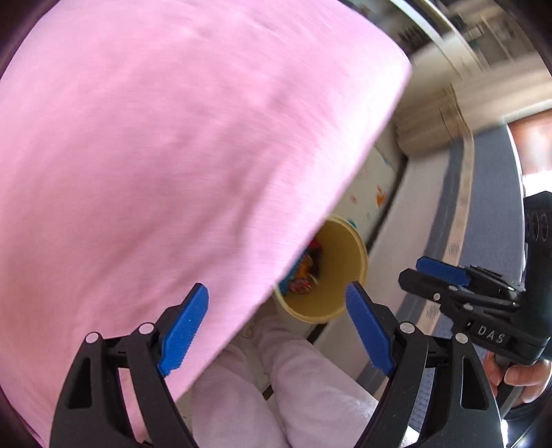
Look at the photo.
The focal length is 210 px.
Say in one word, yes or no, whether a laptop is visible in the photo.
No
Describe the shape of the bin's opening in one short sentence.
The bin's opening is round.
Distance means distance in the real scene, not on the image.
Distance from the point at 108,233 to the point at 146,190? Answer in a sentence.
distance from the point at 146,190 to the point at 108,233 is roughly 5.8 cm
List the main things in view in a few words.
Pink cover, bin, striped fabric, person's legs, hand, black gripper
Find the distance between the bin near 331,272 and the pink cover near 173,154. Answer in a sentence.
The distance of the bin near 331,272 from the pink cover near 173,154 is about 62.9 cm.
